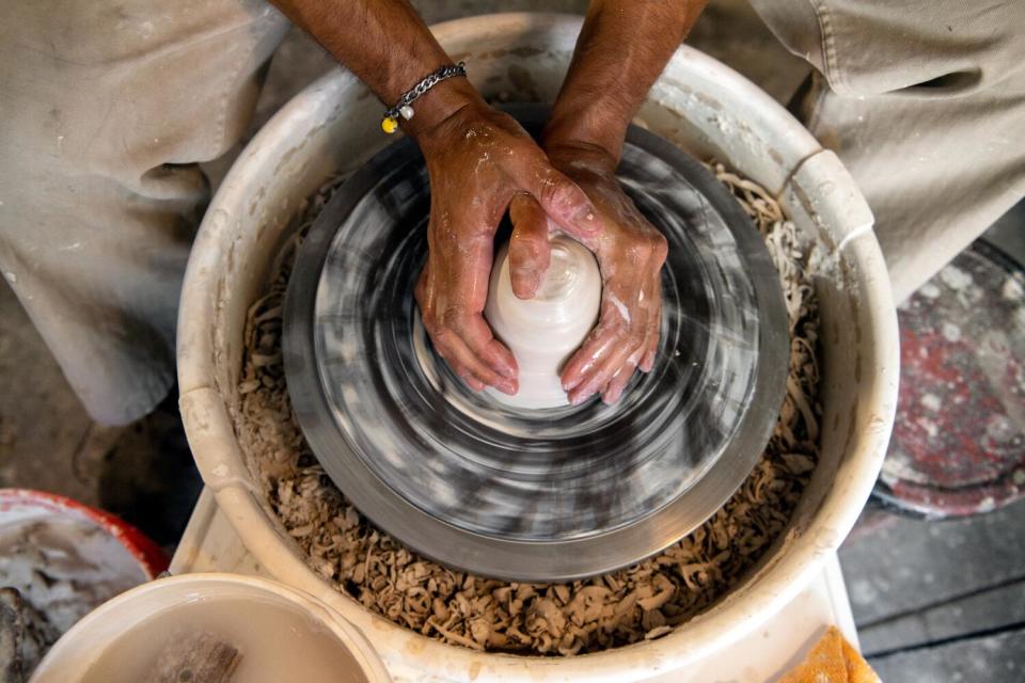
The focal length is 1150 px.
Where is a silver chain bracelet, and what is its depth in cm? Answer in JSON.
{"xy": [416, 93], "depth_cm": 70.4}
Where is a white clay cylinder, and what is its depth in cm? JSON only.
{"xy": [543, 321], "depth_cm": 63.8}
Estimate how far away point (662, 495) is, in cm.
69.6
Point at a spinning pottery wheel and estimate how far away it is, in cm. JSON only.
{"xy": [527, 454], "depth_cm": 70.7}
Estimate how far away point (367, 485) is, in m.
0.698
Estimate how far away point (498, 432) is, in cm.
71.1
